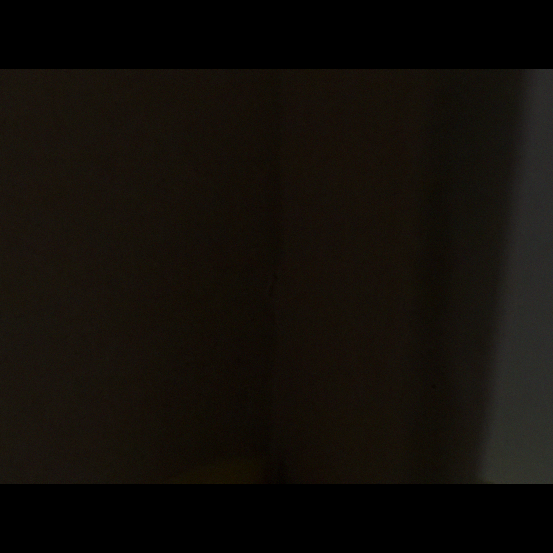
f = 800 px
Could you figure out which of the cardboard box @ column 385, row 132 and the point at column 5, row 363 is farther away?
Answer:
The point at column 5, row 363
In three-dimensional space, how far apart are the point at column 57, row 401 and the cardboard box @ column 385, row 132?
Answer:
0.058 metres
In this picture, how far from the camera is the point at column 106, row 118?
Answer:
0.083 metres
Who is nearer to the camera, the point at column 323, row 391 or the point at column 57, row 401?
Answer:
The point at column 323, row 391
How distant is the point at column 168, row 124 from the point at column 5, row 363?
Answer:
0.035 metres
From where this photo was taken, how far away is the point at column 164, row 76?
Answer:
0.081 metres
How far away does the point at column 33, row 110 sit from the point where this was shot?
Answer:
0.083 metres
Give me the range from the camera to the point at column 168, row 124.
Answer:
0.083 metres
